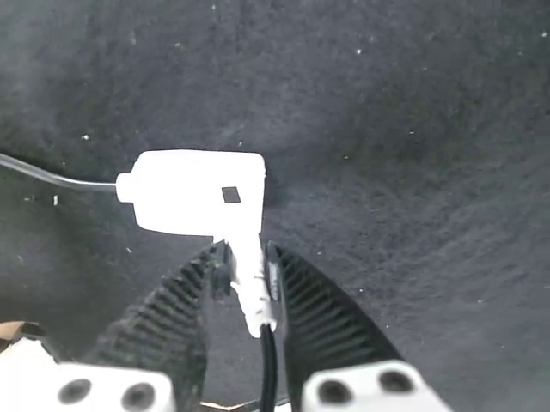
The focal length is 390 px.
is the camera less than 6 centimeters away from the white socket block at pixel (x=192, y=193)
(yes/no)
No.
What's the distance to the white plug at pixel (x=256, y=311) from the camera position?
It's roughly 12.4 centimeters from the lens.
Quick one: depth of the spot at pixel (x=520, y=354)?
Approximately 22.2 centimeters.
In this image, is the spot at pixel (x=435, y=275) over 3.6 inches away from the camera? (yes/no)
Yes.
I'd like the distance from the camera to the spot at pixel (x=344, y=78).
It's about 13.3 centimeters away.
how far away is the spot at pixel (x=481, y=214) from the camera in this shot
Depth: 16.4 centimeters.
